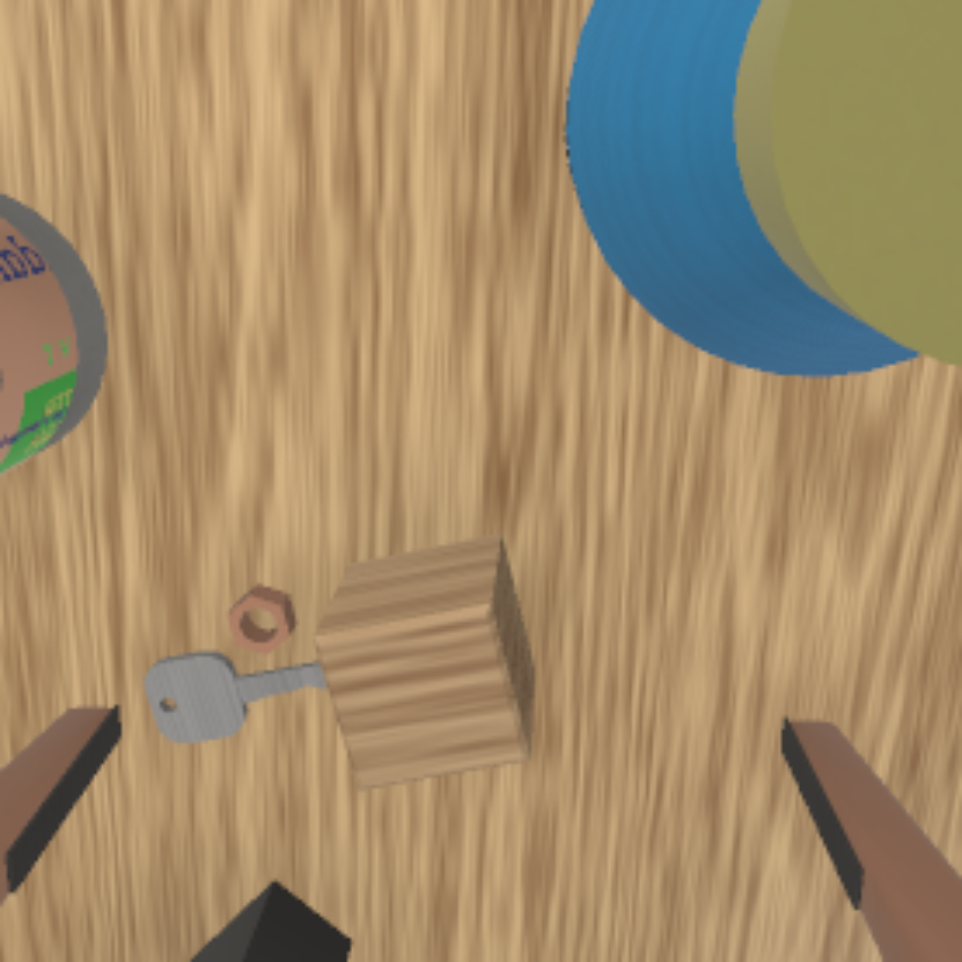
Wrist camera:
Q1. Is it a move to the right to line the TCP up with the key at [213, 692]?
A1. No.

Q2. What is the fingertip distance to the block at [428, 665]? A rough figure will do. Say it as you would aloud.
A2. Six centimetres.

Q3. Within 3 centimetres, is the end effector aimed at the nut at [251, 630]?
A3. No.

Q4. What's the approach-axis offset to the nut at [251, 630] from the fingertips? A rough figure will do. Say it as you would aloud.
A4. Nine centimetres.

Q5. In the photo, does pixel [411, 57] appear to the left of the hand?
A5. Yes.

